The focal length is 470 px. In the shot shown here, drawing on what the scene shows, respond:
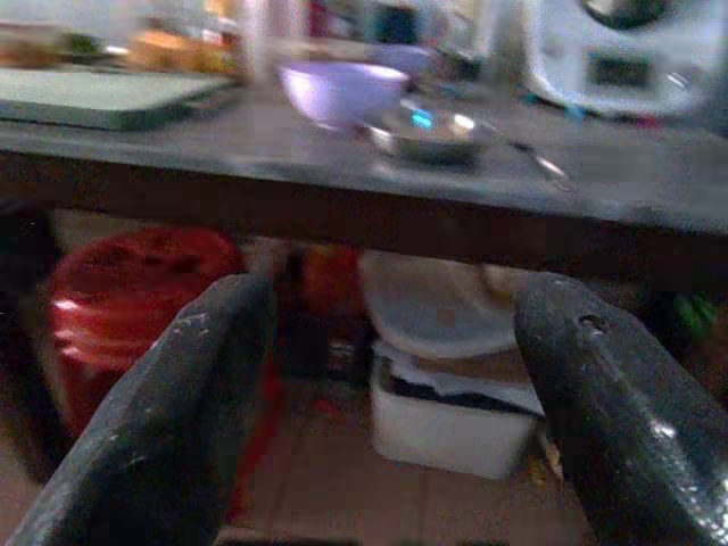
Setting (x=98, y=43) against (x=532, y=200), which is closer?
(x=532, y=200)

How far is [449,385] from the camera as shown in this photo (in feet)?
2.63

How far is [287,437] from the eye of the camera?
969 millimetres

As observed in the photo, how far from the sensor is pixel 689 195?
1.361ft

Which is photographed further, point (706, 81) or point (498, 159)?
point (706, 81)

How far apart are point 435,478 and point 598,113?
72.1 centimetres

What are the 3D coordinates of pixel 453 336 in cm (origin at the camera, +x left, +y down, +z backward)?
(-15.7, 11.6, -84.6)

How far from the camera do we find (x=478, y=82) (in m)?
0.85

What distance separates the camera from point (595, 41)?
700 mm

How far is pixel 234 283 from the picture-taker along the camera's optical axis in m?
0.09

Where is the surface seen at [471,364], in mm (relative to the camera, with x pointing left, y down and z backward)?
(-187, 165, -831)

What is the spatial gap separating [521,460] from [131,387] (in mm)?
1024

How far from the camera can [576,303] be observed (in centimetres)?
8.1

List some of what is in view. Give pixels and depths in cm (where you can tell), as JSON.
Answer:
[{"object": "steel bowl", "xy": [430, 129], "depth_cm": 50.5}, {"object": "fork", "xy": [542, 162], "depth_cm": 46.5}, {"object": "lilac bowl", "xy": [345, 89]}, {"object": "white box", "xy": [456, 388], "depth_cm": 80.2}]

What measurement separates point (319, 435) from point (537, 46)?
827mm

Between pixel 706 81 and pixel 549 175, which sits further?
pixel 706 81

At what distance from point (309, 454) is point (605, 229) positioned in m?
0.75

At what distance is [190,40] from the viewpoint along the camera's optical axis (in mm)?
746
